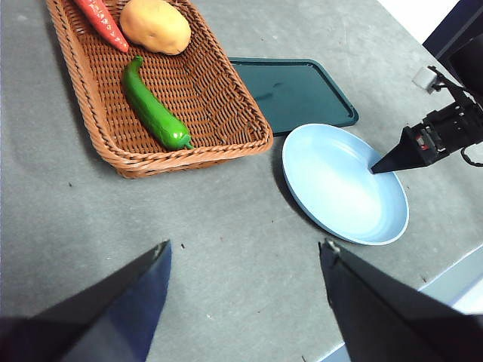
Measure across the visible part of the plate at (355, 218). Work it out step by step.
Real size ≈ 19.7 cm
Edges: (296, 129), (391, 242)
Size in the image = √((391 - 296)² + (242 - 129)²) = 148 px
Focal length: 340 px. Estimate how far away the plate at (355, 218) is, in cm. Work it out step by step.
Distance from the camera = focal length · real size / size in the image = 340 · 19.7 / 148 = 45.3 cm
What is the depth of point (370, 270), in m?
0.10
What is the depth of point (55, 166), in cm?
33.9
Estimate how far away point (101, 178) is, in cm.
35.1
